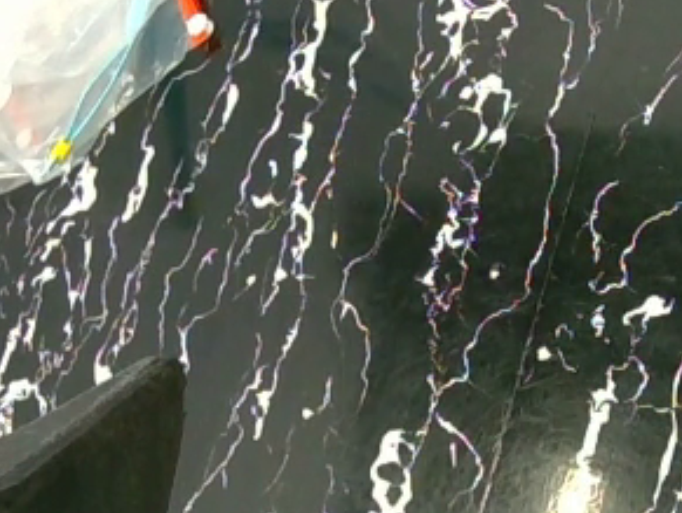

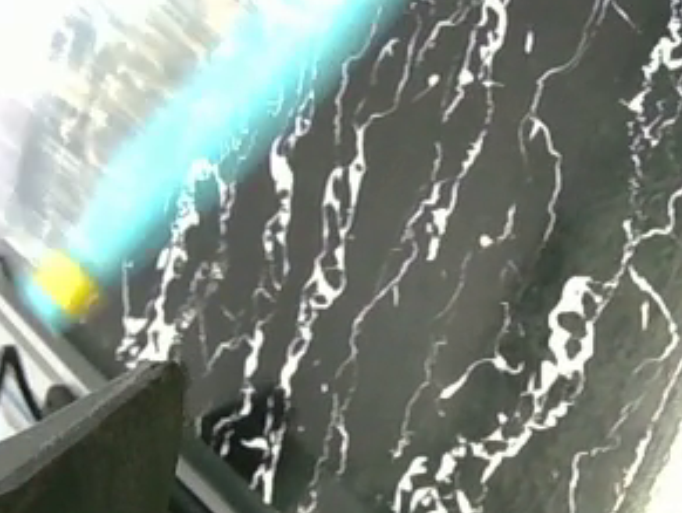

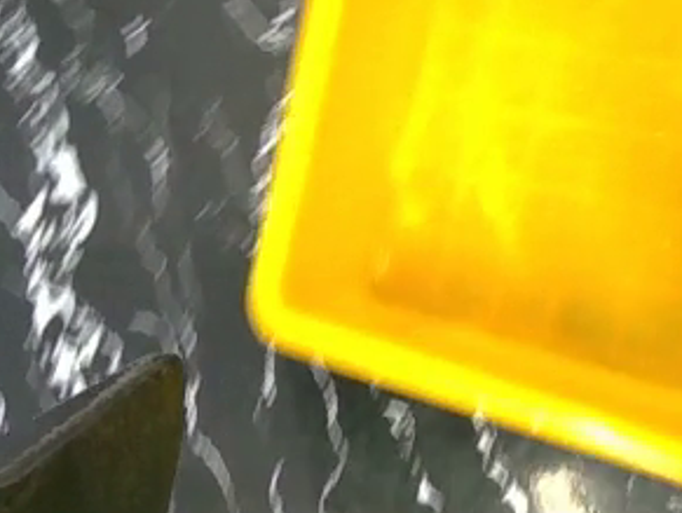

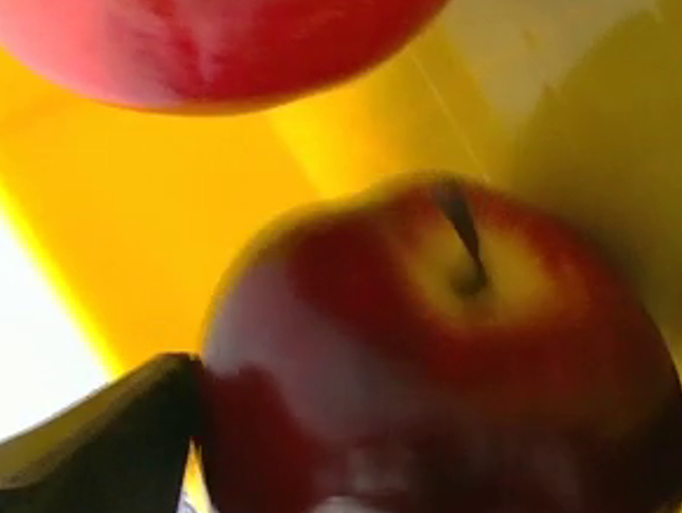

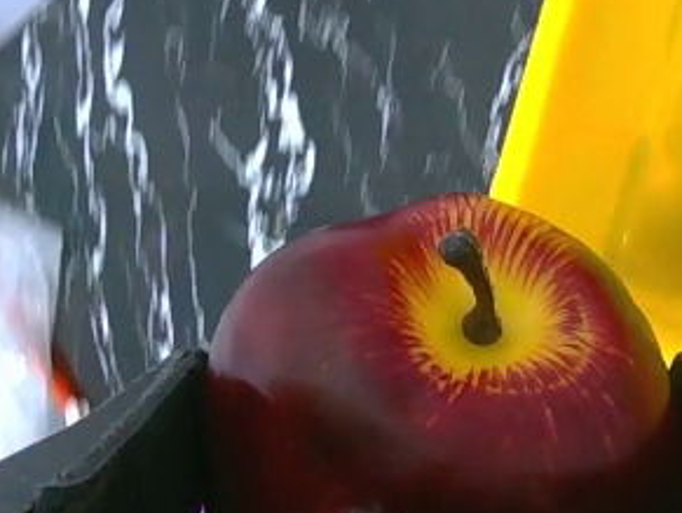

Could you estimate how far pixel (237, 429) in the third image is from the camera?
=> 43.4 cm
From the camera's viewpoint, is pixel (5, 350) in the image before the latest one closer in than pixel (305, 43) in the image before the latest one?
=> no
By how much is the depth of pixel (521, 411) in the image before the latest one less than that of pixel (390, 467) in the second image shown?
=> 35.7 cm
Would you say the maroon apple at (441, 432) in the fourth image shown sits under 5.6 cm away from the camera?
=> no
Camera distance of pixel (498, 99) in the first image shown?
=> 47.4 cm
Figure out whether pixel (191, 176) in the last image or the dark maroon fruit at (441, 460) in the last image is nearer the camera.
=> the dark maroon fruit at (441, 460) in the last image
